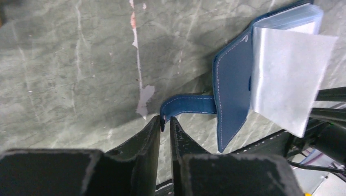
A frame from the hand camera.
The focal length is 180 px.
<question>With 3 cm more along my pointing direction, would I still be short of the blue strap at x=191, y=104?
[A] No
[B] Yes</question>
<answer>[A] No</answer>
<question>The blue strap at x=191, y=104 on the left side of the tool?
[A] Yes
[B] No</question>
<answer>[B] No</answer>
